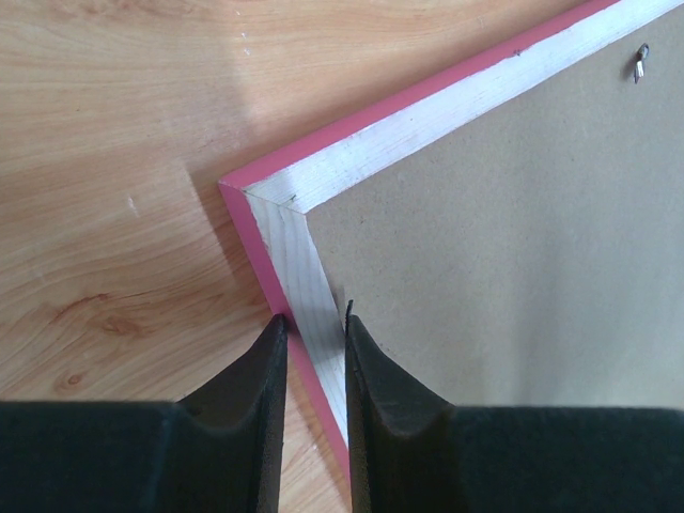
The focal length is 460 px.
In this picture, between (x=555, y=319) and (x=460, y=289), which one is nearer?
(x=460, y=289)

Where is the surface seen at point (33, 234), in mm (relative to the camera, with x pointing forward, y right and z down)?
(107, -74, -5)

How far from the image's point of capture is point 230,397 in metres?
0.078

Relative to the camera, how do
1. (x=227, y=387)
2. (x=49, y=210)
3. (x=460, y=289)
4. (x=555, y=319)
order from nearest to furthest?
(x=227, y=387) < (x=49, y=210) < (x=460, y=289) < (x=555, y=319)

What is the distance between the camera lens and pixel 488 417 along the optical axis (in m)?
0.034

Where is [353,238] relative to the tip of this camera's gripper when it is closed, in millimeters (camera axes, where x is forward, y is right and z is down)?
(6, 12, -26)

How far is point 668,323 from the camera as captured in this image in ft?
1.094

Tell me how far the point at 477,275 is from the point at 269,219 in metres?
0.105

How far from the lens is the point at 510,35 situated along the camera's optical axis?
0.593ft

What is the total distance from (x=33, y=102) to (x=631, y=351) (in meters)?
0.348

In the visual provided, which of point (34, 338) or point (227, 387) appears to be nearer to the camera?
point (227, 387)

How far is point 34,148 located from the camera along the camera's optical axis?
0.336 ft

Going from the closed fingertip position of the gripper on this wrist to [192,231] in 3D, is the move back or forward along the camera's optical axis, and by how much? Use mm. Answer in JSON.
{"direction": "back", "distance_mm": 19}

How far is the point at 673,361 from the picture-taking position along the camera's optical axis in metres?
0.363

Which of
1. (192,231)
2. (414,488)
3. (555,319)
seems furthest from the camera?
(555,319)

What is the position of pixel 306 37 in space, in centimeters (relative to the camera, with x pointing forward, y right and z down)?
(13.4, -1.1, -6.3)

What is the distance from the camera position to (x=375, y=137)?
0.458ft

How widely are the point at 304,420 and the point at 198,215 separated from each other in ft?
0.296

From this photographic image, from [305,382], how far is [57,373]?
0.262ft

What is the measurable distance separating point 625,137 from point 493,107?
0.329 ft

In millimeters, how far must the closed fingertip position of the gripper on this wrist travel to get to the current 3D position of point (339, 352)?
17

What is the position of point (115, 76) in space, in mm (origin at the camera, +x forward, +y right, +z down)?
(108, -55, -43)

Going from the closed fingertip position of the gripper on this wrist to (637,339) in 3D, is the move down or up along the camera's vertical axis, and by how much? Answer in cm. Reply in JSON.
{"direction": "down", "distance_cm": 3.5}

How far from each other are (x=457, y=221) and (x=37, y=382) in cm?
14.8

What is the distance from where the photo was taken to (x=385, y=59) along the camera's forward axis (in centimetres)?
15.1

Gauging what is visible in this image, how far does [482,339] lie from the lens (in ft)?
0.696

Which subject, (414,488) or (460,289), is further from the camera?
(460,289)
